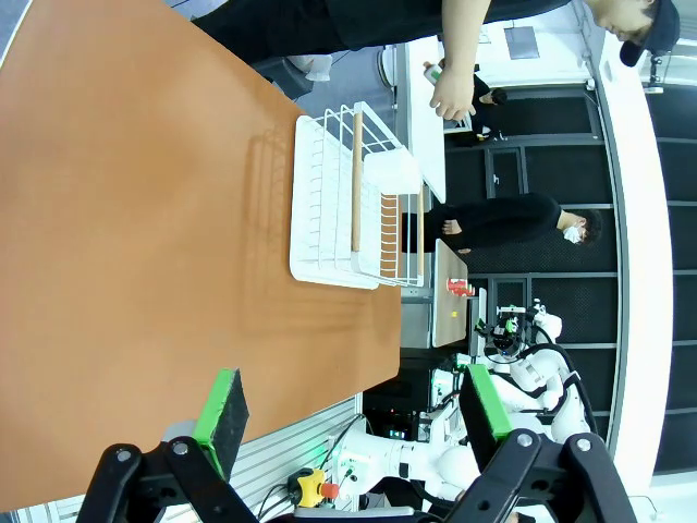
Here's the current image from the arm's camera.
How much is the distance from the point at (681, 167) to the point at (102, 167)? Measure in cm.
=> Close to 423.5 cm.
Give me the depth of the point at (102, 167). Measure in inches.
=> Its depth is about 14.0 in.
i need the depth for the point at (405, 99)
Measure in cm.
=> Maybe 141.1 cm.
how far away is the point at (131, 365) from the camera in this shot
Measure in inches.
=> I'd say 15.3 in.
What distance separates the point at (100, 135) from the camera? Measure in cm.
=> I'd estimate 34.8 cm.
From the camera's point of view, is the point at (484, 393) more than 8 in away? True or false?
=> false
